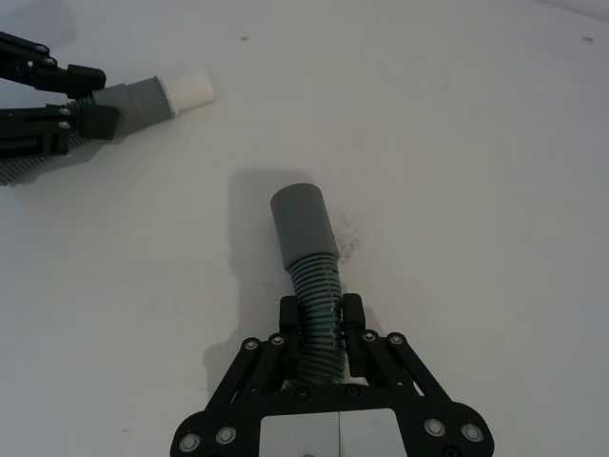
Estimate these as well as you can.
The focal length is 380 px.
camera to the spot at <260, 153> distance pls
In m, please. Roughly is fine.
0.21 meters.
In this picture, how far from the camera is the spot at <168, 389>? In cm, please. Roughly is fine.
17 centimeters.
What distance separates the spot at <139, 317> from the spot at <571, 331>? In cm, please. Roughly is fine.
22 centimeters.
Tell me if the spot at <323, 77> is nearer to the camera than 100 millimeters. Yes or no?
No.
